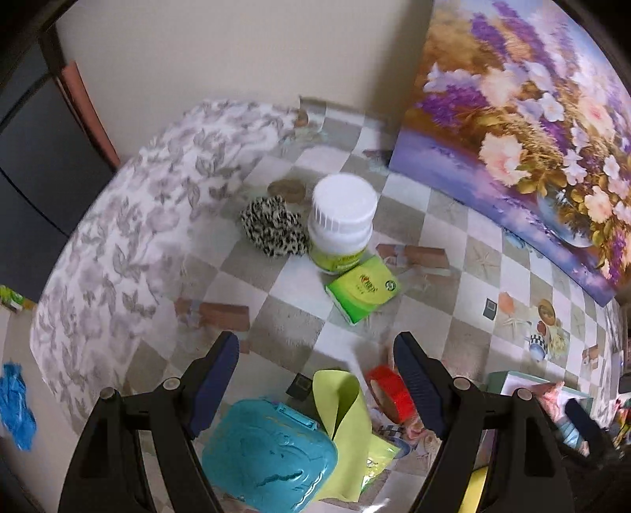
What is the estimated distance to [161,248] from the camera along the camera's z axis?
0.901 feet

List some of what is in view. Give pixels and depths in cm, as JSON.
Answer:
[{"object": "red tape roll", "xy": [391, 391], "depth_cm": 17.1}, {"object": "white jar", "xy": [341, 225], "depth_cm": 17.4}, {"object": "teal case", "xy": [272, 458], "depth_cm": 11.7}, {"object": "table", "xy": [300, 284], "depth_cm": 25.7}, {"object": "green cloth", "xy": [343, 410], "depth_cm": 18.5}]

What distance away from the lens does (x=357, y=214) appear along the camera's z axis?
0.171 meters

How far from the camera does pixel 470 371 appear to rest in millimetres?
215

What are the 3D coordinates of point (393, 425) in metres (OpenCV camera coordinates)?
(0.080, 0.155, 0.198)

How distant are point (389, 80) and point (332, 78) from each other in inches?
4.04

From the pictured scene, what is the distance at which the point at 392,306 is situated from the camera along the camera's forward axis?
0.247 metres

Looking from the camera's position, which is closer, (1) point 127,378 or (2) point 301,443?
(2) point 301,443

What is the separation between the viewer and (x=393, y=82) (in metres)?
0.294

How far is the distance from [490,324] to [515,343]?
2.16 inches

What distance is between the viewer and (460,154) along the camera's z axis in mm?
257

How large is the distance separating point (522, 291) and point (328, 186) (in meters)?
0.309

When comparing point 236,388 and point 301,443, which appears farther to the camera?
point 236,388

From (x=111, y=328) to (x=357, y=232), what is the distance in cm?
32.4

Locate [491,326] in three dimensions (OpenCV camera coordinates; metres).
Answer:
(0.218, 0.069, 0.233)

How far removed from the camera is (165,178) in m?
0.328

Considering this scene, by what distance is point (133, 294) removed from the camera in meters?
0.249
